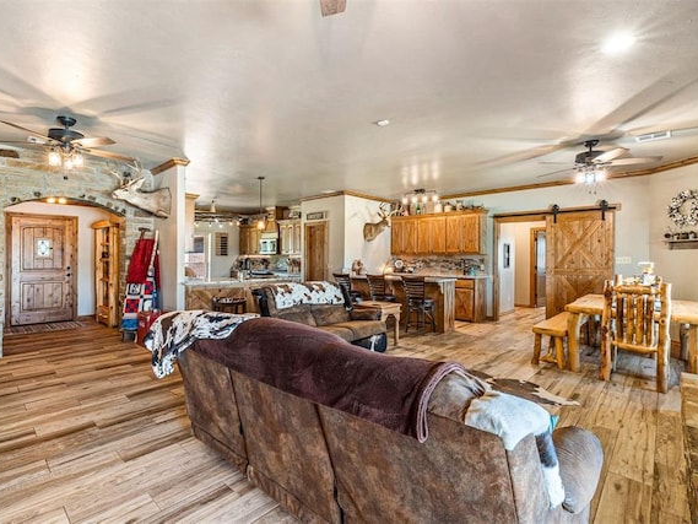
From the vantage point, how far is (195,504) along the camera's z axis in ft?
6.31

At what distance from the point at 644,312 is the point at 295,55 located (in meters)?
4.06

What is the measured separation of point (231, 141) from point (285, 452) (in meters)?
3.88

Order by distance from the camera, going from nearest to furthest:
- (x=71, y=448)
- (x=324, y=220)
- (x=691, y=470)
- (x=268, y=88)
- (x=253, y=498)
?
(x=691, y=470)
(x=253, y=498)
(x=71, y=448)
(x=268, y=88)
(x=324, y=220)

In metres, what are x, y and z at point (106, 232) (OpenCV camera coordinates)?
(-4.66, -0.56, 6.81)

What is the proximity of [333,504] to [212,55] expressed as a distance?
9.49 ft

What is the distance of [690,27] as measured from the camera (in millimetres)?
2297

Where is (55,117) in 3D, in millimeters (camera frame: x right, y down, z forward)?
(-3027, -1493, 3646)

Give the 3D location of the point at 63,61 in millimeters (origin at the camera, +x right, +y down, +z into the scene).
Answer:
(-2125, -1485, 2626)

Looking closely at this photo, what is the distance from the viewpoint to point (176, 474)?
7.17 feet

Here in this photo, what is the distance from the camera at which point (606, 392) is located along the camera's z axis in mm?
3652

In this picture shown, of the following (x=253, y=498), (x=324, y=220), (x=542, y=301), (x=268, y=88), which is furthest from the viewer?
(x=542, y=301)

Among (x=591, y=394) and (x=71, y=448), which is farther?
(x=591, y=394)

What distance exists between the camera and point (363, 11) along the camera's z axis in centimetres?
210

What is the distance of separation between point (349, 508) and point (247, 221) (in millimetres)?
9927

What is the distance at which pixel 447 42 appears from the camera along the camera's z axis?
243cm

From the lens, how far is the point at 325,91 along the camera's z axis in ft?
10.3

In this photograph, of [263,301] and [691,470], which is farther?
[263,301]

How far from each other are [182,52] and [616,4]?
272 cm

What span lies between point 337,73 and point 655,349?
3.97 metres

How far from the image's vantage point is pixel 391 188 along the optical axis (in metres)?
7.52

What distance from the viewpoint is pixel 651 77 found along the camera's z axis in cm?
294

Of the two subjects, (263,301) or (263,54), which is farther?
(263,301)
